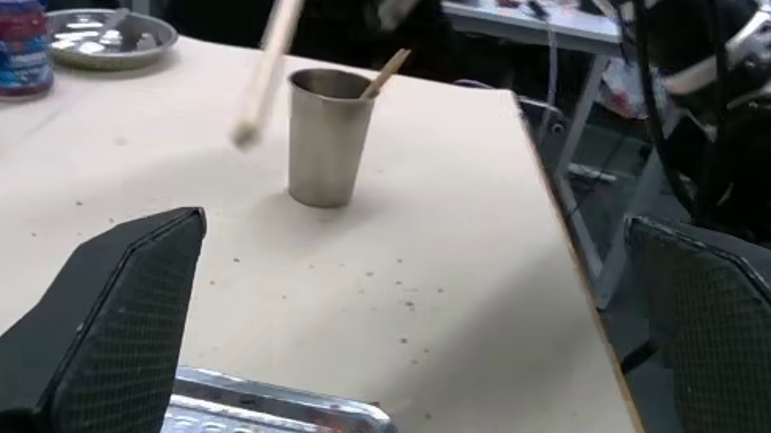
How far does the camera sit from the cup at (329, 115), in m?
0.413m
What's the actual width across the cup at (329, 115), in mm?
51mm
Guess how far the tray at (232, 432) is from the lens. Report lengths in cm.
25.2cm
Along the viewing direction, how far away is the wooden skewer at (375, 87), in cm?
42.7cm
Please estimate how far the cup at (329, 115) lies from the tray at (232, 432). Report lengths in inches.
8.8in
